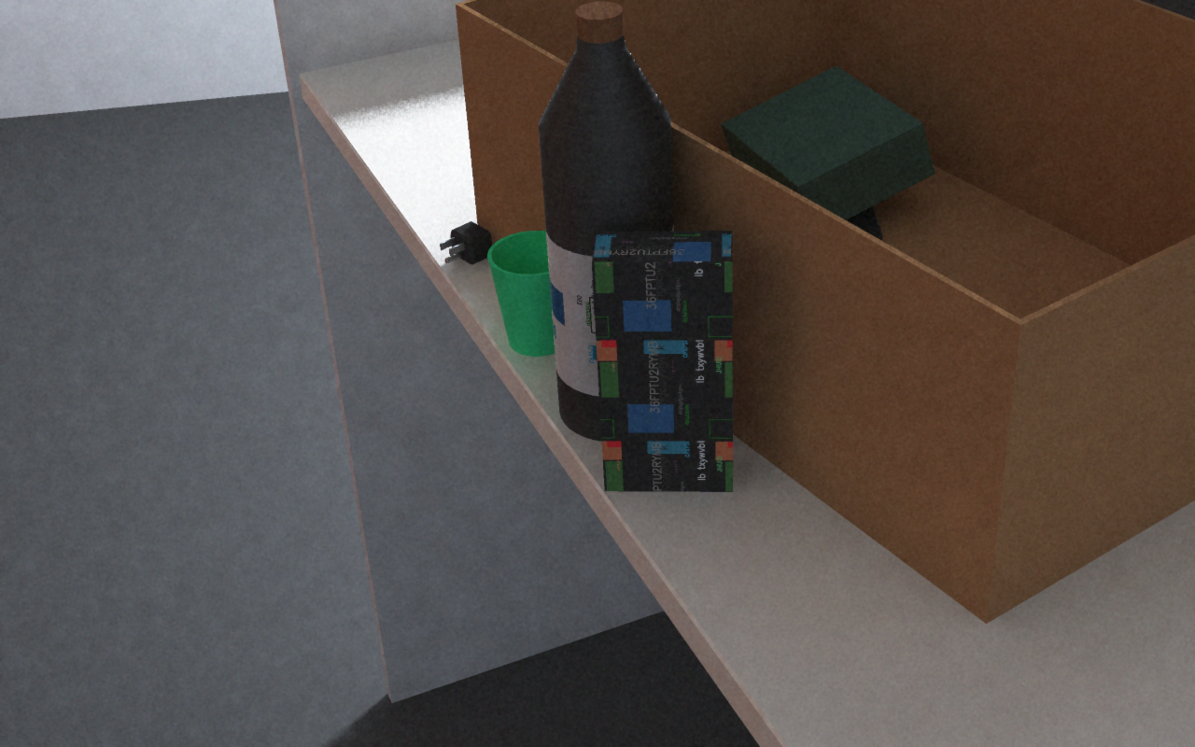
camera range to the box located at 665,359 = 3.6 ft
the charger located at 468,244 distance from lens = 4.6 ft
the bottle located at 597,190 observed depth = 3.6 ft
